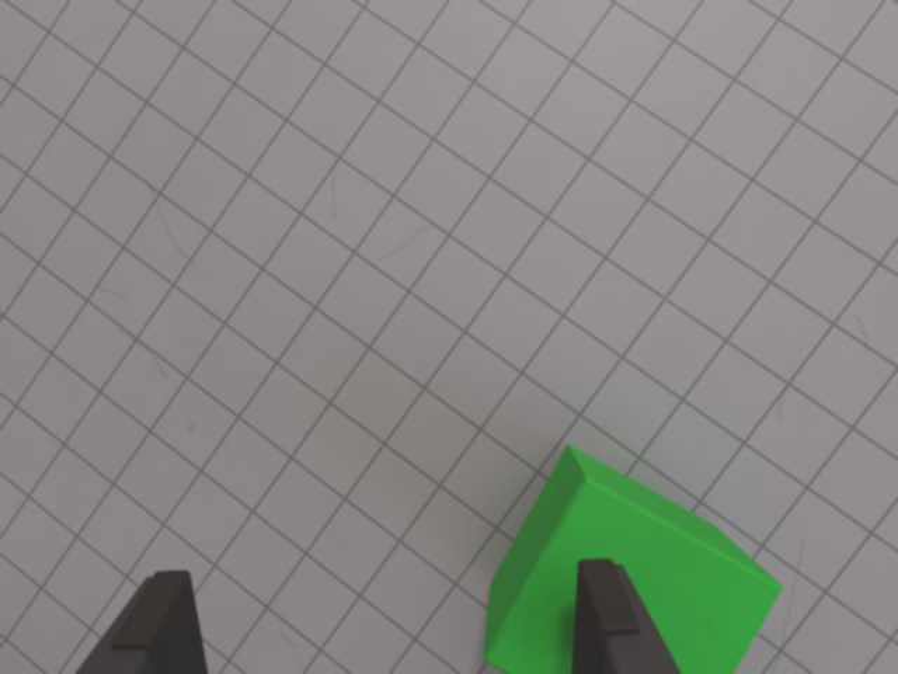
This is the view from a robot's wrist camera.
[request] Do the fingers need to come up or go down in the wrist cam's view to aim at the spot at column 338, row 332?
[reply] Up.
[request] how far forward must the claw go to be level with the block @ column 658, row 556
Measure in inches.
[reply] About 0.3 in.
[request] From the tips of the fingers, how far is it to the spot at column 877, row 493 (inches)?
[reply] About 4.8 in.
[request] In which lateral direction, left or right, does the block @ column 658, row 556 sit relative to the gripper?
[reply] Right.
[request] pointing line of jaws within 2 in of the spot at column 758, row 548
Reply YES or NO.
[reply] NO.
[request] If we only count the gripper's forward direction, how far is the spot at column 758, row 548 from the fingertips (inches)?
[reply] About 1.5 in.
[request] remaining end effector advance to the spot at column 338, row 332 (inches)?
[reply] About 2.7 in.
